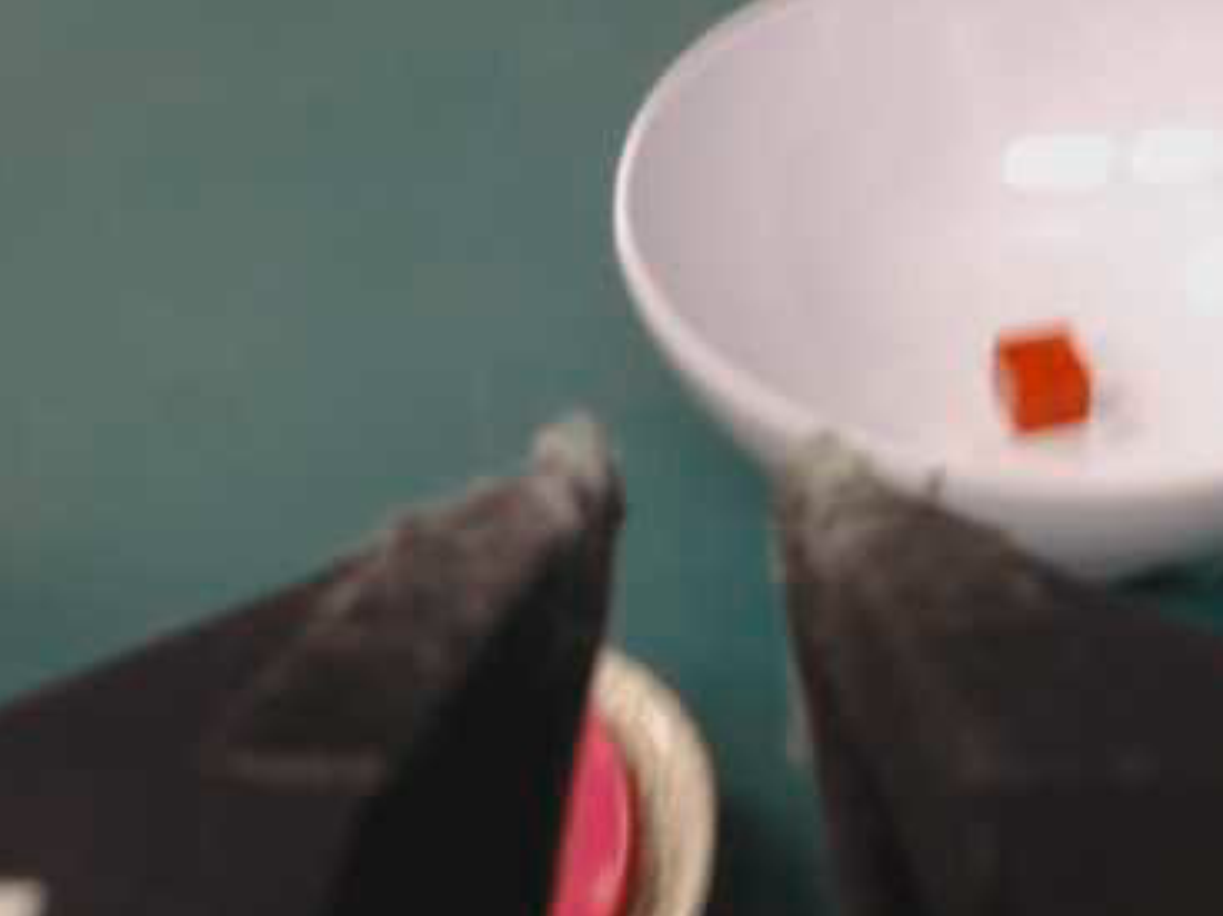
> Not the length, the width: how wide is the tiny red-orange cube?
Around 16mm.
